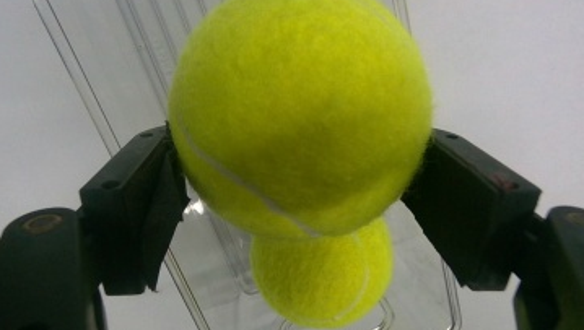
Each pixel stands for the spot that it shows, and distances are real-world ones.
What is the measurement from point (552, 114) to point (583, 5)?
5.7 cm

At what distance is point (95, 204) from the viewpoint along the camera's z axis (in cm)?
6.4

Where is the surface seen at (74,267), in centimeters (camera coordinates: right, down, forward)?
(-3.5, 1.6, 5.4)

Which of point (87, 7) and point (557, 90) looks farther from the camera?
point (557, 90)

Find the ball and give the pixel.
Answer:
[300,106]

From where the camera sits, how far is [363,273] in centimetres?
14.4

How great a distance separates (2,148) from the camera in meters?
0.169

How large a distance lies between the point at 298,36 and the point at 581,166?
9.46 inches

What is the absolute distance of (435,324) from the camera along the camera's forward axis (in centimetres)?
24.4

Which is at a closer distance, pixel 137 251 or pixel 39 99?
pixel 137 251

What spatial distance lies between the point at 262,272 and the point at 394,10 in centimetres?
14.2

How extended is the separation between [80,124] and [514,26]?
0.751 ft

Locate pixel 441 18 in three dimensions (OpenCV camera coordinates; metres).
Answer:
(0.076, -0.074, 0.183)

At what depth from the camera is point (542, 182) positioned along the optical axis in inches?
8.81

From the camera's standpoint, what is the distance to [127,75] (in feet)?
0.549

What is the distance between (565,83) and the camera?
0.206m

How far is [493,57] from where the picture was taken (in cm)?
19.4

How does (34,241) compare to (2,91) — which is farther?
(2,91)
